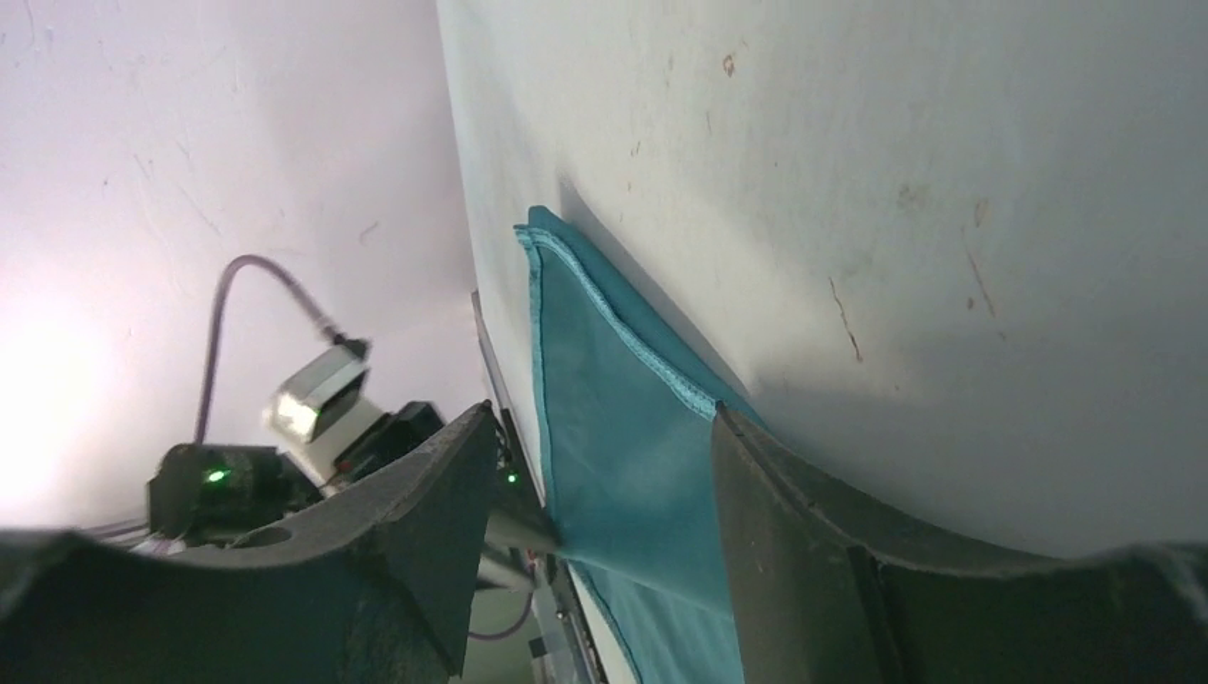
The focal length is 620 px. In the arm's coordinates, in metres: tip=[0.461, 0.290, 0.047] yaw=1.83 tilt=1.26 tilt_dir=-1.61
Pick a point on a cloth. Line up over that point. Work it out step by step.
Cloth: pixel (627, 391)
Going straight down, the gripper lands at: (714, 386)
Gap right in the image ~ -0.055 m
Gap up in the image ~ -0.043 m
Image right, in the arm's axes = (cos(yaw), sin(yaw)) = (cos(1.83), sin(1.83)) = (-0.256, 0.967)
Image up, in the arm's axes = (-sin(yaw), cos(yaw)) = (-0.967, -0.256)
Move = gap right * image right + gap up * image up = -0.055 * (-0.256, 0.967) + (-0.043) * (-0.967, -0.256) = (0.056, -0.042) m
Target = tip + move = (0.461, 0.290) + (0.056, -0.042) = (0.517, 0.248) m
Distance to move = sqrt(0.056**2 + (-0.042)**2) = 0.070 m
Lined up before the move (within 0.02 m)? 0.070 >= 0.02, so no
